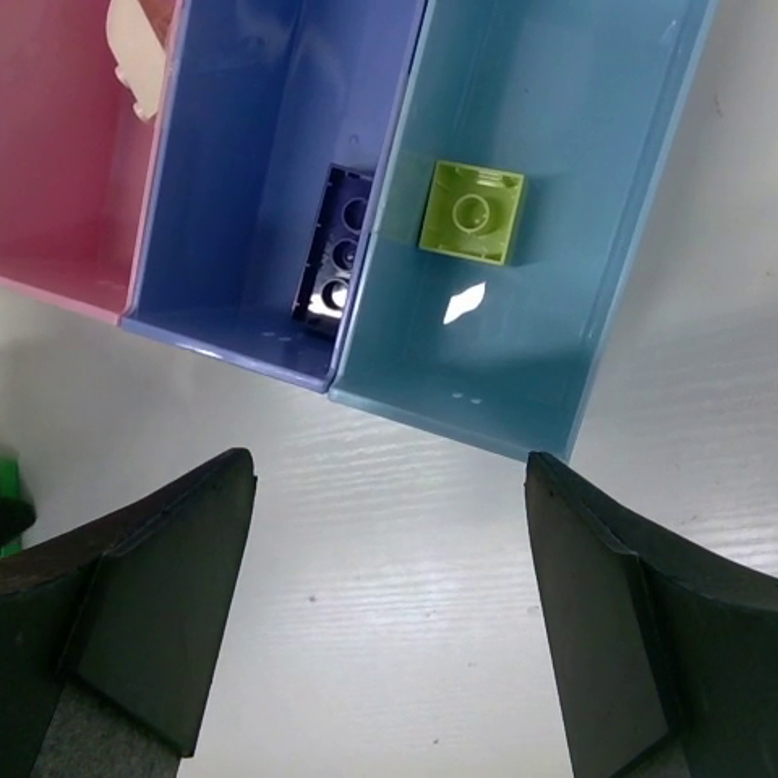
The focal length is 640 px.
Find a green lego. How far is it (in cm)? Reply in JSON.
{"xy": [474, 201], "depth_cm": 22.5}
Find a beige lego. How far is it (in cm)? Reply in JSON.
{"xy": [146, 44], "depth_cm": 23.3}
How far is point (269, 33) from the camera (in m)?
0.23
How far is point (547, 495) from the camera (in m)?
0.12
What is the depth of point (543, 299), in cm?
24.3
